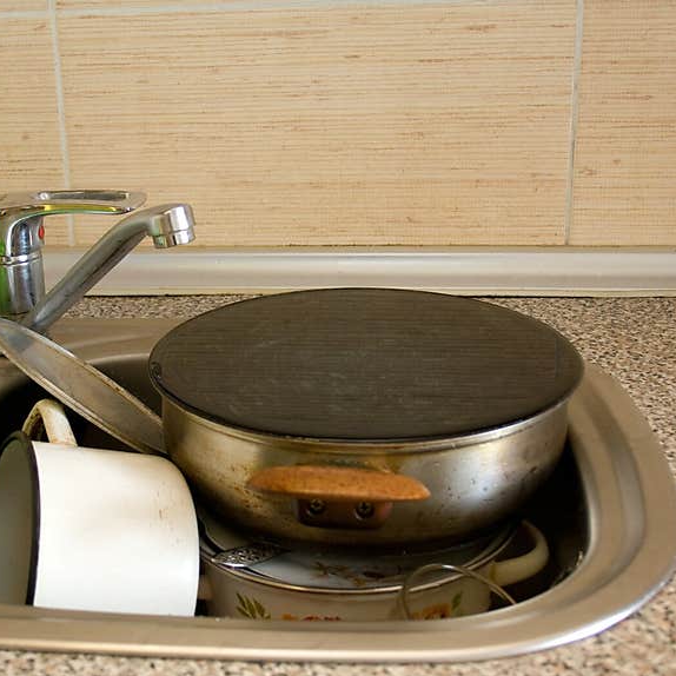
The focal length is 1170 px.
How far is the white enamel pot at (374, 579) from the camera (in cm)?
73.8
